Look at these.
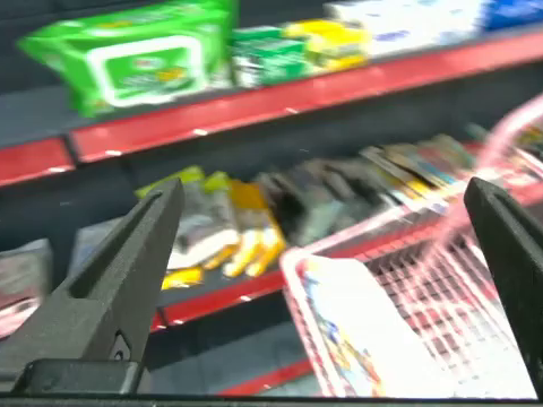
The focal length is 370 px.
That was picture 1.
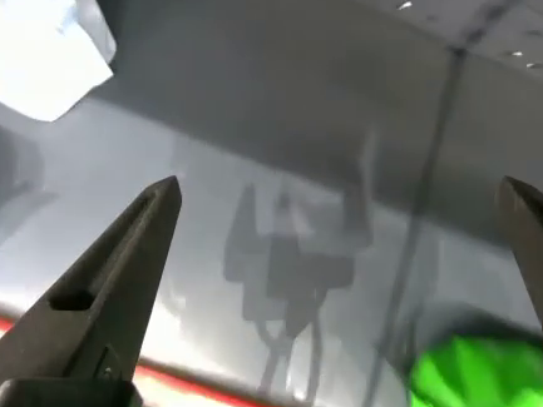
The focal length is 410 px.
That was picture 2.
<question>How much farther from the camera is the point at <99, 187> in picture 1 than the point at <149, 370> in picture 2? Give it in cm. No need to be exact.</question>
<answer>59 cm</answer>
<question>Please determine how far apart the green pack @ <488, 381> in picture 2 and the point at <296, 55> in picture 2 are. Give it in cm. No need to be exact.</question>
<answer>Approximately 24 cm</answer>
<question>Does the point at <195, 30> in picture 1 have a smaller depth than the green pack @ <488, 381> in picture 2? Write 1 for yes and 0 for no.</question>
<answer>0</answer>
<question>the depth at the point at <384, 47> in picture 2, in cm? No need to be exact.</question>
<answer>Approximately 32 cm</answer>
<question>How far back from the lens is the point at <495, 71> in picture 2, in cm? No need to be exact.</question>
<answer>Approximately 32 cm</answer>
